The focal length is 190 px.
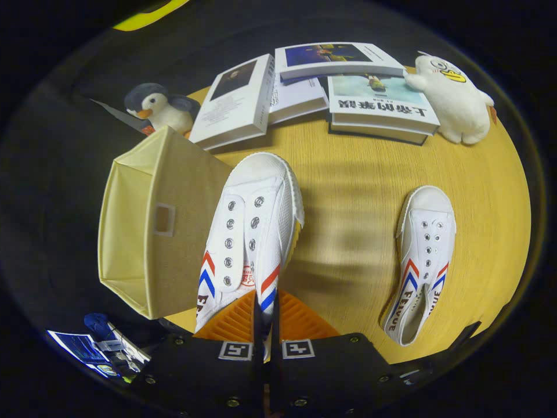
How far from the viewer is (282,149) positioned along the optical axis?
33.4 cm

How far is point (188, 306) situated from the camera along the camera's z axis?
0.674 ft

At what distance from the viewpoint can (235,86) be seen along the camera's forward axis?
303 millimetres

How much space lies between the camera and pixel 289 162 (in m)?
0.323

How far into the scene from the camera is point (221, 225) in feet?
0.494

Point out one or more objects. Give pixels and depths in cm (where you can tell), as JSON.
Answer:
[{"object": "white canvas shoe", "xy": [250, 232], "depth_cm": 13.6}, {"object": "white plush", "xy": [455, 98]}, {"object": "wooden table", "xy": [353, 191], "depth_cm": 27.5}, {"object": "penguin plush", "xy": [159, 110], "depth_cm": 30.7}, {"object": "beige fabric storage box", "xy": [151, 226], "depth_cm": 16.9}]

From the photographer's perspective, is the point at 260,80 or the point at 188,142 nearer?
the point at 188,142

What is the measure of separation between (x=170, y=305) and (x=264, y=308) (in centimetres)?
14.8

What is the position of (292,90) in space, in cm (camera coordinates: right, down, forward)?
(2.8, -24.0, 27.5)

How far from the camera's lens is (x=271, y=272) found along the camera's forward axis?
119 mm

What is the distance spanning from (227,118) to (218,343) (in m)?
0.335

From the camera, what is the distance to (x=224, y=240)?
0.476ft

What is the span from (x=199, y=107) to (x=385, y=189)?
1.472 ft

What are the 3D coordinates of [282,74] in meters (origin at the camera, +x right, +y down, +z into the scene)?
(0.012, -0.278, 0.260)

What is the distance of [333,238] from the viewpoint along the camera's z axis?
0.885 ft

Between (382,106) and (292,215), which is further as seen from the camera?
(382,106)

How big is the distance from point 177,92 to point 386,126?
77.9 centimetres

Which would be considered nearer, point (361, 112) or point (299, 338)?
point (299, 338)
